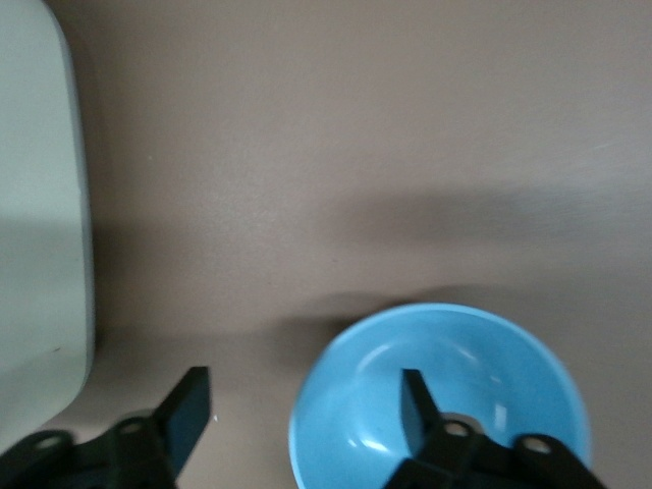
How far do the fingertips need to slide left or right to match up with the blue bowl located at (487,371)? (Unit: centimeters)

9.6 right

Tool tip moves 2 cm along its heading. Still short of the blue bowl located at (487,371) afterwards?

yes

